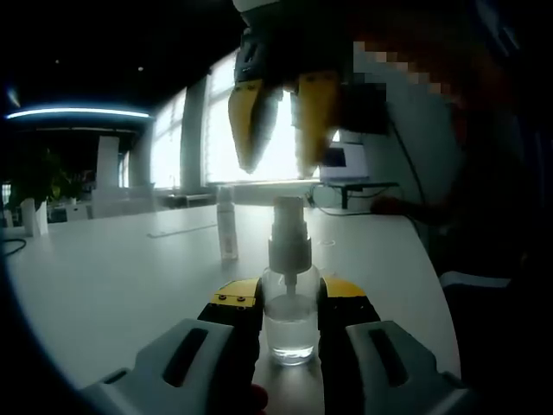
In this image, the depth of the spot at pixel (143, 137) is roughly 340.3 cm.
In this image, the depth of the spot at pixel (219, 132) is roughly 199.1 cm.
In this image, the depth of the spot at pixel (254, 121) is roughly 9.0 cm.
In this image, the depth of the spot at pixel (321, 214) is roughly 73.2 cm.
In this image, the depth of the spot at pixel (340, 294) is roughly 8.2 cm.
In this image, the depth of the spot at pixel (227, 291) is roughly 8.3 cm.
